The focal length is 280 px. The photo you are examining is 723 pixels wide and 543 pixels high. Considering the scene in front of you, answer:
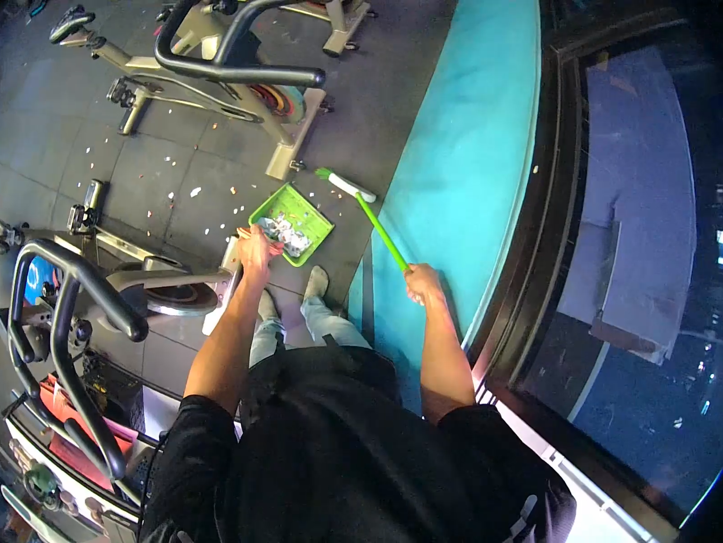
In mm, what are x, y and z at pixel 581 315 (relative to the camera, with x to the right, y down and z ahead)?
(1175, 229, 1125)

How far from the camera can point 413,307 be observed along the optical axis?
2.578 feet

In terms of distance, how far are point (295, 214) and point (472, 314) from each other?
0.98 metres

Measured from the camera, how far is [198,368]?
32.3 cm

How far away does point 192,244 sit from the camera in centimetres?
117.9

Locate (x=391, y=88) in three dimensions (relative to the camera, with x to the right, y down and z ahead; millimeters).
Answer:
(177, -965, 1236)

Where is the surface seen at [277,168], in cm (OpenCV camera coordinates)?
(-36.3, -45.0, 112.0)

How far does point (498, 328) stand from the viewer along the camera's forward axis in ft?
1.53

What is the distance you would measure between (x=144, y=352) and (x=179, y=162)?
43.29 inches

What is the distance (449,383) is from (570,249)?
320mm

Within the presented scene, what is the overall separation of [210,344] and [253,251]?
0.616 ft

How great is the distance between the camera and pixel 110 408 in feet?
2.77

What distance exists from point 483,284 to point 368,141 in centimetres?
103.0

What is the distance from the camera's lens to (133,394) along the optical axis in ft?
3.45

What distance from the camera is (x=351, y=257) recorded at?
138.6 centimetres

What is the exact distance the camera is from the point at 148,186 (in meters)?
1.08

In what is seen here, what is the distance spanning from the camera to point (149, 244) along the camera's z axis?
3.740ft

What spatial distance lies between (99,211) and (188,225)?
65.9cm
